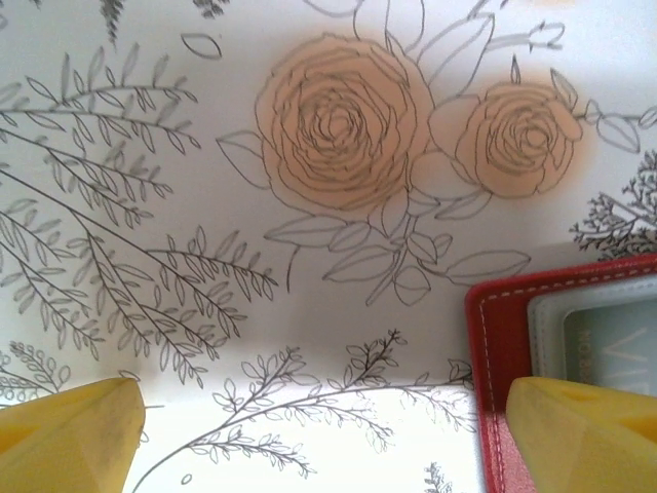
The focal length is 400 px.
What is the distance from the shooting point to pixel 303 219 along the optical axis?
0.316 ft

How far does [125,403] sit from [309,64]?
0.084 m

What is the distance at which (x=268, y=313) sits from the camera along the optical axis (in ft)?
0.332

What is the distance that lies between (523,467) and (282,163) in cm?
10.2

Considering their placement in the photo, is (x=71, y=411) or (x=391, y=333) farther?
(x=391, y=333)

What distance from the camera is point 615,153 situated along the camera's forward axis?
0.092 metres

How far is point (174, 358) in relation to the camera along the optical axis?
0.104 metres

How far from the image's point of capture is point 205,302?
101 mm

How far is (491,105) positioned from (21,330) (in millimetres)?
130

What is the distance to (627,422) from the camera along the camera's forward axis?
0.072 m

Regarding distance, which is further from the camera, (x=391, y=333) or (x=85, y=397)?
(x=391, y=333)

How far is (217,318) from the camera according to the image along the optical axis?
10.2 cm

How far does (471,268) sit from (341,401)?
4.8cm

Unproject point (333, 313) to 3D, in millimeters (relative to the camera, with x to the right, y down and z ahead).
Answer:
(0, 17, 101)

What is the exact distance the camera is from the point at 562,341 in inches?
3.67

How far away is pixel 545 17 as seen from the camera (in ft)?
0.285

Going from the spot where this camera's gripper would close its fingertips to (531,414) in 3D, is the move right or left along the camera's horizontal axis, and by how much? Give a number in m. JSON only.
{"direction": "right", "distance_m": 0.042}

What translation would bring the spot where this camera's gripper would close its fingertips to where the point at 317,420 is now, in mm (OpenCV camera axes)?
(-6, 12, 13)

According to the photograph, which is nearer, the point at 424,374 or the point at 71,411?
the point at 71,411

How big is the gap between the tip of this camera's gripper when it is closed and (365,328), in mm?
17

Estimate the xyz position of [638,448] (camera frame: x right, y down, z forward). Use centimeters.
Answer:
(4.6, 3.0, 6.0)

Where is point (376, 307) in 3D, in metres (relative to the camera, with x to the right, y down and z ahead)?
(0.011, 0.015, 0.100)

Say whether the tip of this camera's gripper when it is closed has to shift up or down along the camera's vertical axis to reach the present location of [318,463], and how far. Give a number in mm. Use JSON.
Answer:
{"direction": "down", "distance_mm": 25}

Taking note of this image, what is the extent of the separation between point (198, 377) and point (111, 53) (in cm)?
8.1

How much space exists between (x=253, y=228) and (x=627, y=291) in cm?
8.9
